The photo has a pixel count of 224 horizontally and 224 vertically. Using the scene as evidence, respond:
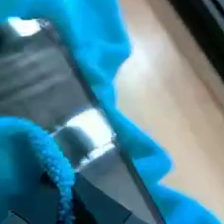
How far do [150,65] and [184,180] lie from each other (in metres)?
0.07

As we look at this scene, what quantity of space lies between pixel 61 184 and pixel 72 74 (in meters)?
0.06

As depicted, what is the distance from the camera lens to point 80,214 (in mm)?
79

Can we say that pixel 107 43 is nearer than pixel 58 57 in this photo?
No

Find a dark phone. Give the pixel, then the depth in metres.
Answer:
[5,66], 0.125 metres

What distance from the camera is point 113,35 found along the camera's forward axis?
18.4 centimetres

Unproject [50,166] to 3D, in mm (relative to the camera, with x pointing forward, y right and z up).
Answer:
(92, -18, -16)

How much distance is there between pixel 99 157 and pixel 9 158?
3.8cm

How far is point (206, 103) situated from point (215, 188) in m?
0.06

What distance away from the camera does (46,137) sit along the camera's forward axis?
3.81 inches

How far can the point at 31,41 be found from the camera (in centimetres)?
13.7

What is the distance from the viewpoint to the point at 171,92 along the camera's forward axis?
0.22 metres

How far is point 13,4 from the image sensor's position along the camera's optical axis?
0.16m

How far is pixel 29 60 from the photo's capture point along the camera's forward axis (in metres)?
0.13

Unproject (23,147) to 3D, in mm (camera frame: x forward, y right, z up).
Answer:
(96, -27, -11)

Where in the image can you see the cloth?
(54, 171)

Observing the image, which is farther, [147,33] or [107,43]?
[147,33]

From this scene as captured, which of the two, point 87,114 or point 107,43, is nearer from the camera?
point 87,114

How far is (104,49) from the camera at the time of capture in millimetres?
176
